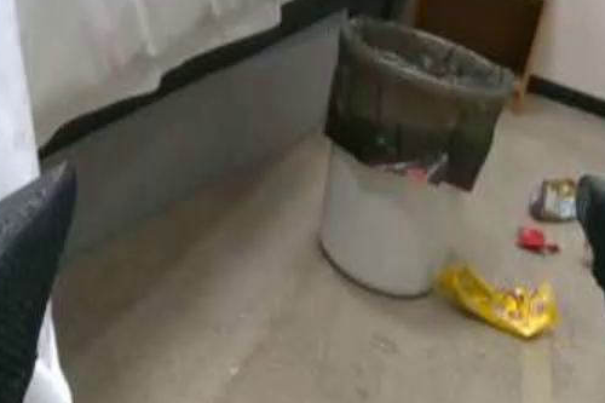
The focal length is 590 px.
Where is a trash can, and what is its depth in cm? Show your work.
Position in the image: (416, 101)
Endpoints: (331, 141), (474, 183)
Apparent size = √((474 - 331)² + (183 - 141)²) = 149 px
Real size ≈ 19.9 cm
Distance = focal length · real size / apparent size = 590 · 19.9 / 149 = 78.8 cm
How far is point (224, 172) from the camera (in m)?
1.044
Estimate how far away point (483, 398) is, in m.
0.726
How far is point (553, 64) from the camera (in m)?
1.962
